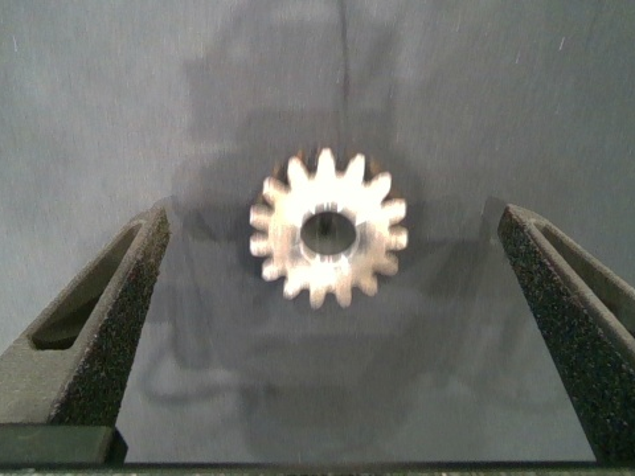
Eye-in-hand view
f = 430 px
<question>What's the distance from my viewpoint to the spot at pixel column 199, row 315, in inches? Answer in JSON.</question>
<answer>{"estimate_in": 5.8}</answer>
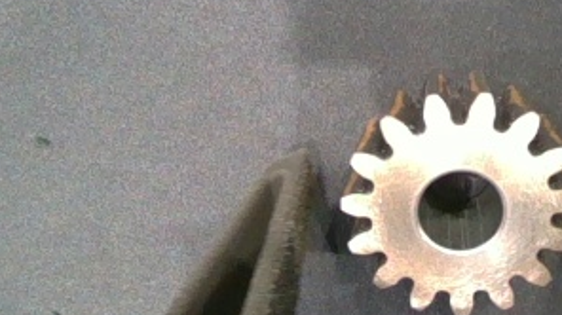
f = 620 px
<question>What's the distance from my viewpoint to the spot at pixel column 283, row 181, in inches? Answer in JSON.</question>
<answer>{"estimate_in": 4.4}</answer>
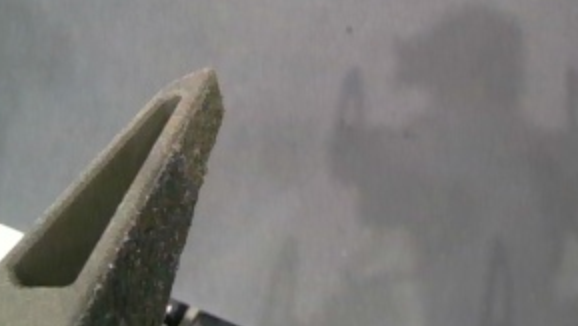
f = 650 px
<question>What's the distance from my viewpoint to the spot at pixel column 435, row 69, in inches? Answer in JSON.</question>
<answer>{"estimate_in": 11.8}</answer>
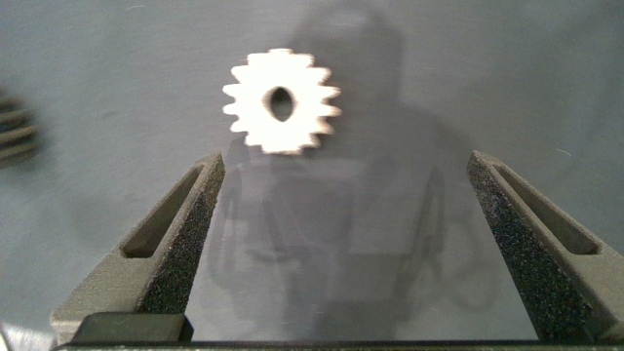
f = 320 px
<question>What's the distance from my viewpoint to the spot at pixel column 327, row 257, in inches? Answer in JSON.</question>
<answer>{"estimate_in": 7.1}</answer>
